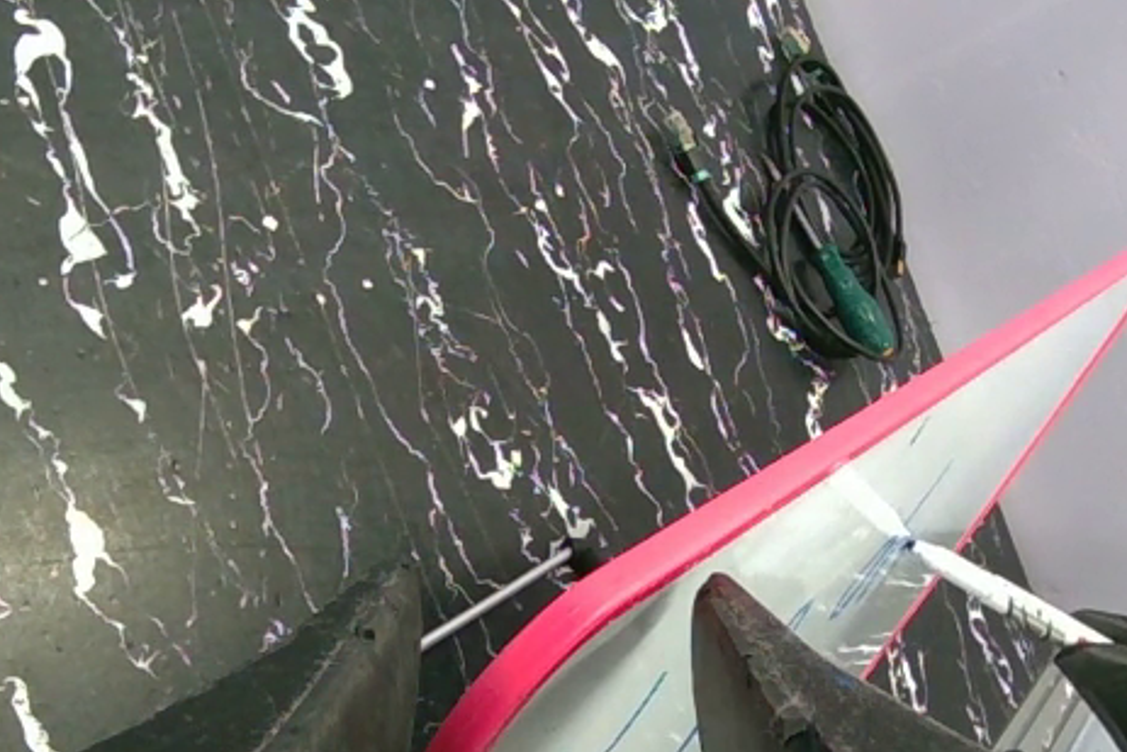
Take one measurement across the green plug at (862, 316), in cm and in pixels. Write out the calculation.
Real size ≈ 8.6 cm
Edges: (814, 256), (891, 353)
Size in pixels = sqrt((891 - 814)^2 + (353 - 256)^2) = 124 px
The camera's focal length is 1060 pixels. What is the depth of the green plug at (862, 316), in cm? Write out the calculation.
Depth = focal length * real size / size in pixels = 1060 * 8.6 / 124 = 73.5 cm
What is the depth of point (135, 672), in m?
0.34
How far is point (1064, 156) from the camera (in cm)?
81.4
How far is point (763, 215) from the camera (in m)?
0.72
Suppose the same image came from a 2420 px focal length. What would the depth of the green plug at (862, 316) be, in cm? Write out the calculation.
Depth = focal length * real size / size in pixels = 2420 * 8.6 / 124 = 167.8 cm
